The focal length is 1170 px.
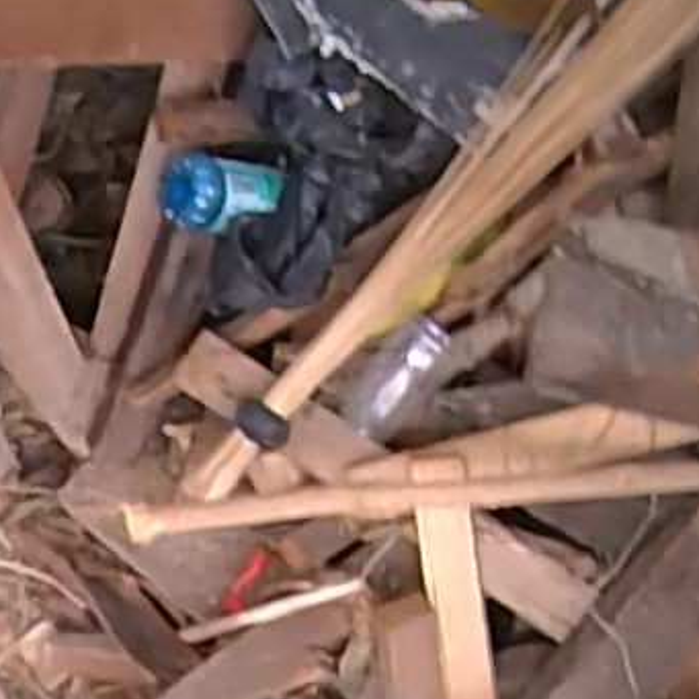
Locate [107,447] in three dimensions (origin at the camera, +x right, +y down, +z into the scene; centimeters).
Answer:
(-20.4, 8.2, 100.4)

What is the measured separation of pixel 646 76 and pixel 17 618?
2.388ft

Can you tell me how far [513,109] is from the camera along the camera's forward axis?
881mm

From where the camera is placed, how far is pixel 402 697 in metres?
0.887

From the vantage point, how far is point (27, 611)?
1.095 meters

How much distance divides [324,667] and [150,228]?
0.377 m

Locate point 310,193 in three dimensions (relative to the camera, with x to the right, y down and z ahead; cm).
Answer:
(-3.1, -12.3, 92.4)

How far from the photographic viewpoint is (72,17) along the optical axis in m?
0.681

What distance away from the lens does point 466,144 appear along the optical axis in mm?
893

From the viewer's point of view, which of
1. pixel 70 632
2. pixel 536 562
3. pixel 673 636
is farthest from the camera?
pixel 70 632

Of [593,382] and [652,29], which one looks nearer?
[593,382]

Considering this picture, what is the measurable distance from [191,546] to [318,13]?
471mm

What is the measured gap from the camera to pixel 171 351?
3.201ft

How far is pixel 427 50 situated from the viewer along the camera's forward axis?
90.8 centimetres

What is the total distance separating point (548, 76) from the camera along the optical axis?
0.882 metres

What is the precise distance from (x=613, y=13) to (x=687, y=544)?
0.404m

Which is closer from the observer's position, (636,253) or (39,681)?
(636,253)

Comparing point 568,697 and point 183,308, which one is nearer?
point 568,697

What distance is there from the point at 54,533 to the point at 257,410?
352 mm

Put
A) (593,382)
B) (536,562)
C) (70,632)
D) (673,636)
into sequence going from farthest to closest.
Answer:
(70,632)
(536,562)
(673,636)
(593,382)

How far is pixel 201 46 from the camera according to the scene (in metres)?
0.859

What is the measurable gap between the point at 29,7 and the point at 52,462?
0.693 m

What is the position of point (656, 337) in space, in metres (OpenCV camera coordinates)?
(0.157, -0.006, 0.596)
